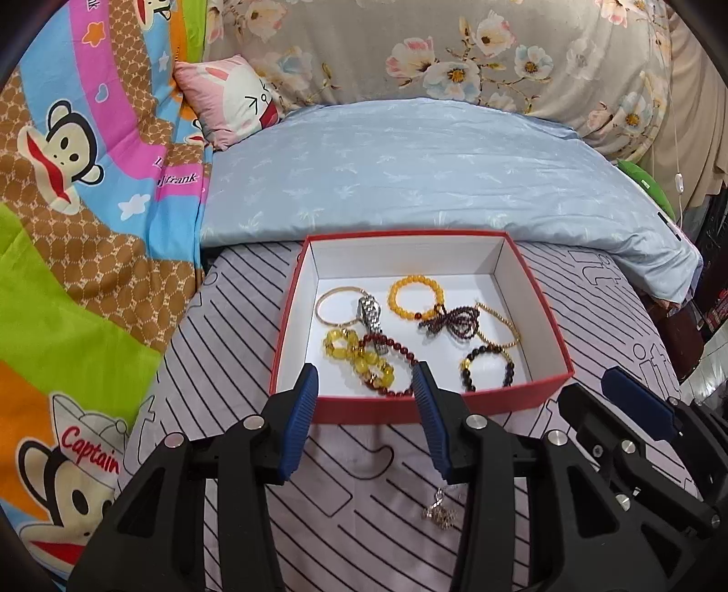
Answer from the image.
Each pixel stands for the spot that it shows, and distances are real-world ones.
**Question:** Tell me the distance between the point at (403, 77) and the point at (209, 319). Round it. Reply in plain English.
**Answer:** My estimate is 1.02 meters.

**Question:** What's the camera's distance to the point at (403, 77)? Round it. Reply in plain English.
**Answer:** 0.79 meters.

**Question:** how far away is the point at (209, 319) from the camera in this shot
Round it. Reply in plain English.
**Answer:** The depth is 0.30 meters.

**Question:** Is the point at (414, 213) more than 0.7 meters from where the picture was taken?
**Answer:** No

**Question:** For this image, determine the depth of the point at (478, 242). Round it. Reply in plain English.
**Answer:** 0.30 meters or so.

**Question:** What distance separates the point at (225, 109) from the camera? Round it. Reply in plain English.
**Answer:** 0.62 meters or so.

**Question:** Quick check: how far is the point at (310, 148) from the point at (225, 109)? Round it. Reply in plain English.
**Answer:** I'd say 0.35 meters.

